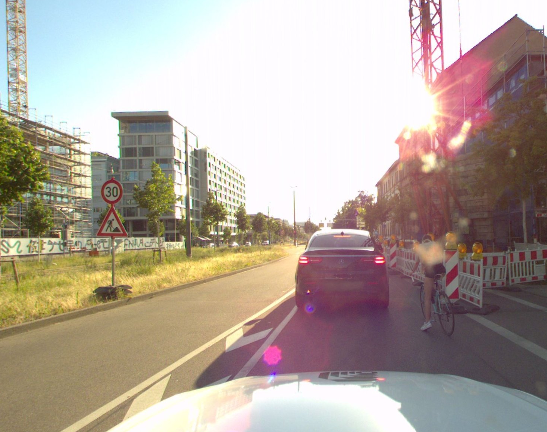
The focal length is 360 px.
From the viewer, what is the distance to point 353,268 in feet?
22.7

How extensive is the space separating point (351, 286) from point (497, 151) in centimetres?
756

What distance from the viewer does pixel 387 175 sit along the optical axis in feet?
194

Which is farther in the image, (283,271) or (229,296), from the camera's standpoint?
(283,271)

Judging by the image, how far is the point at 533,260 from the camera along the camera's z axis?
10585 mm

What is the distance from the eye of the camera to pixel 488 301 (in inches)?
298

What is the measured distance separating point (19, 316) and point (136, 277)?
599 centimetres

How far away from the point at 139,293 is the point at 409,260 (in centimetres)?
854

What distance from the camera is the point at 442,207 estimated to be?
13918 millimetres

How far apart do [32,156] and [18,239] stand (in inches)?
1779

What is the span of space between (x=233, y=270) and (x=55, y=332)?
9.96m

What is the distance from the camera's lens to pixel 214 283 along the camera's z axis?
12733 mm

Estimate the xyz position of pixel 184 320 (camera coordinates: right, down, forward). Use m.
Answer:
(-1.60, 1.97, 7.22)

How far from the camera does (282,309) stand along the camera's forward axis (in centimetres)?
775

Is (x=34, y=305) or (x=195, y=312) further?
(x=34, y=305)

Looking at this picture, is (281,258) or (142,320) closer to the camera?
(142,320)

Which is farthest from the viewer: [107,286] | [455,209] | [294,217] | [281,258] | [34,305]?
[294,217]

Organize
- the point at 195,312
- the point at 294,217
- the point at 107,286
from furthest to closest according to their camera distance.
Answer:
the point at 294,217 → the point at 107,286 → the point at 195,312

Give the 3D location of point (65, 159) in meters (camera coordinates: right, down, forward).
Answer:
(-33.09, -8.98, 68.25)

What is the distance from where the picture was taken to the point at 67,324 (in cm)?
735

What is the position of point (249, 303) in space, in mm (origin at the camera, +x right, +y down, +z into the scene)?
(-476, 2052, 8724)

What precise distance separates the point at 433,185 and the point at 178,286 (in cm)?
1106

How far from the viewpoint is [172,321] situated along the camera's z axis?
283 inches
